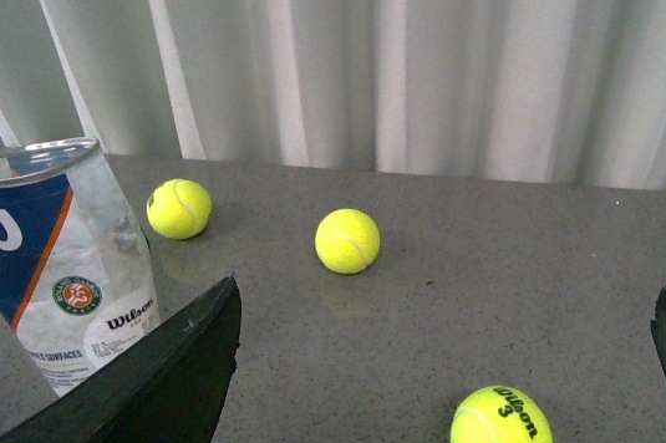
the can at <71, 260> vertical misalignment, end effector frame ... down by 11.4 cm
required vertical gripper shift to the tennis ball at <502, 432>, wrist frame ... down by 21.1 cm
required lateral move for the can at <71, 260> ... left
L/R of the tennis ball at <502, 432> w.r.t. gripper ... right
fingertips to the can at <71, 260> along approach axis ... 15.0 cm
